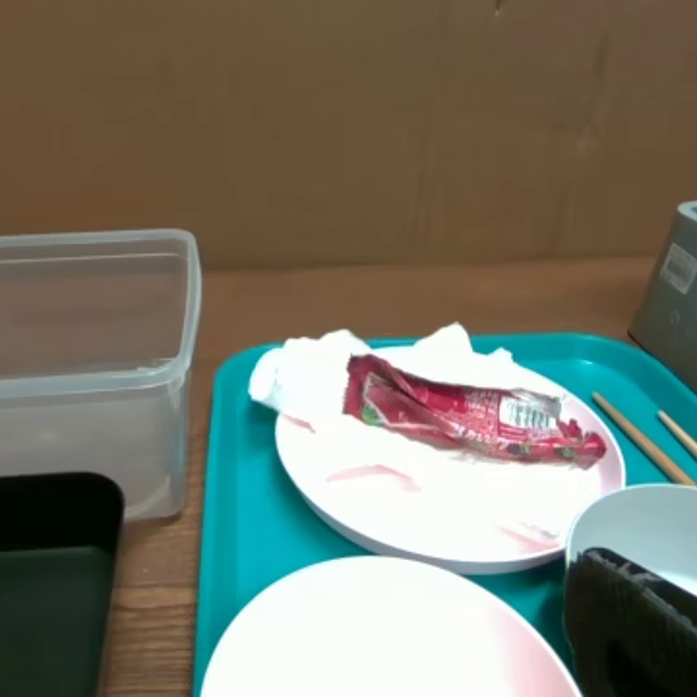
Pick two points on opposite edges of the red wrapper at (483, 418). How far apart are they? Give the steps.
Real span ~ 13.2 cm
Edges: (349, 387), (605, 446)
Apparent span = sqrt((605 - 349)**2 + (446 - 387)**2) = 263 px
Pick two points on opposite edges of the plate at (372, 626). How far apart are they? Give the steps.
Real span ~ 10.1 cm
Edges: (229, 626), (529, 626)
Apparent span = 529 - 229 = 300 px
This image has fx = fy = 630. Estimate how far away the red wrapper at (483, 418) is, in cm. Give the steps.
Depth = focal length * real span / apparent span = 630 * 13.2 / 263 = 31.6 cm
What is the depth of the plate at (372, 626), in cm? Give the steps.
Depth = focal length * real span / apparent span = 630 * 10.1 / 300 = 21.2 cm
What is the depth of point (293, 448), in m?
0.346
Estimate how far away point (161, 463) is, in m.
0.305
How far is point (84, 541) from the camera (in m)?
0.307
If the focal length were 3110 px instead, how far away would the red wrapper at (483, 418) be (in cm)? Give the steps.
Depth = focal length * real span / apparent span = 3110 * 13.2 / 263 = 156.1 cm
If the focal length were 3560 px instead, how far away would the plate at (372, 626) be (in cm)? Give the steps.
Depth = focal length * real span / apparent span = 3560 * 10.1 / 300 = 119.9 cm
